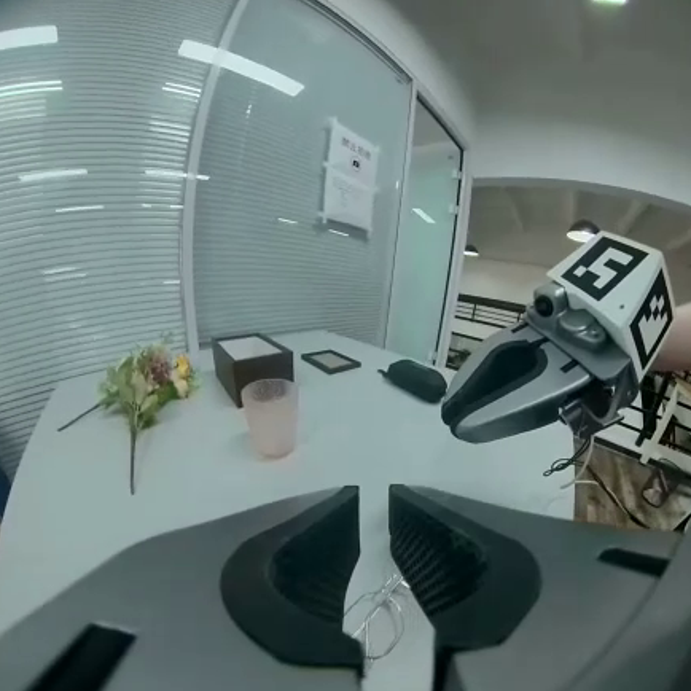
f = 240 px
- how wide the pink textured cup at [276, 422] is? (Unit: centimeters) A rough figure will do. Say it as you would aloud.
- Six centimetres
- In the actual world, the dark brown box at [234, 374] is how far from the pink textured cup at [276, 422]? (Unit: centimeters) A rough figure will do. Say it as you would aloud.
- Eighteen centimetres
- what depth is the pink textured cup at [276, 422] at
(Unit: centimeters) A rough figure will do. Say it as you would aloud.
- Thirty centimetres
